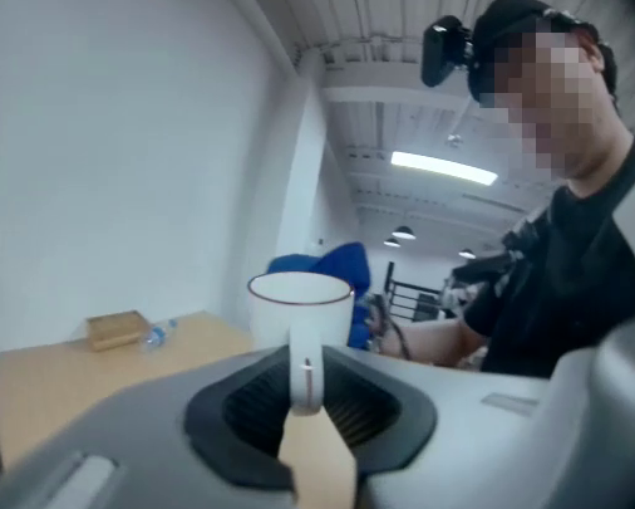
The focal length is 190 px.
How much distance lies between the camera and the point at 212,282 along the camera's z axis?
990 mm

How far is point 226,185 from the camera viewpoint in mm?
953

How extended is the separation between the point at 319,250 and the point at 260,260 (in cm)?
185.9

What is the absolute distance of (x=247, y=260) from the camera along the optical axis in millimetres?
1211

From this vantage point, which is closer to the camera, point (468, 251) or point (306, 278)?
point (306, 278)

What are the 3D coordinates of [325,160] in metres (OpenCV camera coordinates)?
(0.139, -1.360, 2.580)

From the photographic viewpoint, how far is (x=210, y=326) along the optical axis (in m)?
0.818

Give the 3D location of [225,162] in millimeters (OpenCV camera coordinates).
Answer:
(-498, -512, 904)

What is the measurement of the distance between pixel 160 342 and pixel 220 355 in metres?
0.247

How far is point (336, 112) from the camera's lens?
2085 millimetres

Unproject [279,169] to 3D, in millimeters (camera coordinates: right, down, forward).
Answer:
(-245, -570, 1173)

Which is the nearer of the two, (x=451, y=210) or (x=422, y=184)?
(x=422, y=184)

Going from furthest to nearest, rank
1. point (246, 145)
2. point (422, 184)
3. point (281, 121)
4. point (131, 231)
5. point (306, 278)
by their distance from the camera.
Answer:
point (422, 184), point (281, 121), point (246, 145), point (131, 231), point (306, 278)

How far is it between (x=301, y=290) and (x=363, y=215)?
16.236ft

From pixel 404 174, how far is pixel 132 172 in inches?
138.34

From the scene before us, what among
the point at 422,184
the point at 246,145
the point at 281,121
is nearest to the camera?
the point at 246,145

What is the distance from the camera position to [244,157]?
102.8 cm

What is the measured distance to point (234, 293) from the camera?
3.897 feet

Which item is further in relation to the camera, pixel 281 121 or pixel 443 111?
pixel 443 111

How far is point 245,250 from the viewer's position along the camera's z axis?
3.997 ft

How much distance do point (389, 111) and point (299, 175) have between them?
5.333ft

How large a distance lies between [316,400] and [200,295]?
41.84 inches

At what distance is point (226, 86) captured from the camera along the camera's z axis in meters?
0.744
